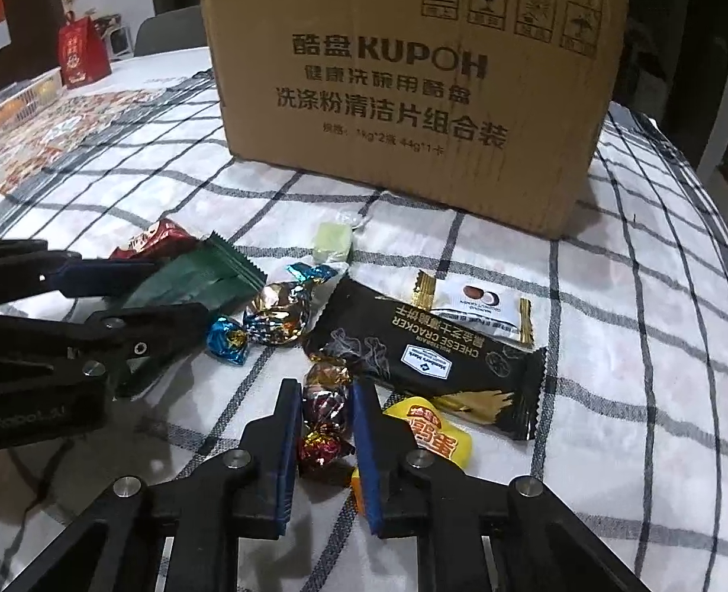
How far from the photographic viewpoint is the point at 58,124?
396 mm

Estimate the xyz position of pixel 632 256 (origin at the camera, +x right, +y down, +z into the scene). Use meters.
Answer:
(0.178, -0.025, 0.192)

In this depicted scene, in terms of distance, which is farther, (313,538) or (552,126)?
(552,126)

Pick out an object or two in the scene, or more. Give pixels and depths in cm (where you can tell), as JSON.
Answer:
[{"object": "foil candy", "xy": [324, 410], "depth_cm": 11.1}, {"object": "black cracker packet", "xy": [433, 357], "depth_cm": 13.4}, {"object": "pale green sweet", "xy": [334, 242], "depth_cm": 17.6}, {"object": "yellow packet", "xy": [433, 440]}]

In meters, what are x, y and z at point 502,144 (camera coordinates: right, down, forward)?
(0.071, -0.075, 0.164)

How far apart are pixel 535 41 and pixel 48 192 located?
395 millimetres

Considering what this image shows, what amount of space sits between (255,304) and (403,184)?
116mm

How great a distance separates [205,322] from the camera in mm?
141

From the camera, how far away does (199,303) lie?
5.42 inches

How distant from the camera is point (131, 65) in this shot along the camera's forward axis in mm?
648

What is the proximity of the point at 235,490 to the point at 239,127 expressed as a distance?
22.5 cm

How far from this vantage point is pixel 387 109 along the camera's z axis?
17.5 centimetres

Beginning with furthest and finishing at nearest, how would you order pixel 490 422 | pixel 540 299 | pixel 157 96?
pixel 157 96, pixel 540 299, pixel 490 422

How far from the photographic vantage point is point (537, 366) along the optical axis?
133mm

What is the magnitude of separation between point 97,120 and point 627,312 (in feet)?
1.988

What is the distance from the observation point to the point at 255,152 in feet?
0.760

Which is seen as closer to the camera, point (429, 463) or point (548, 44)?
point (429, 463)

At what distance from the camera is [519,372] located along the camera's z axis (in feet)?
0.432
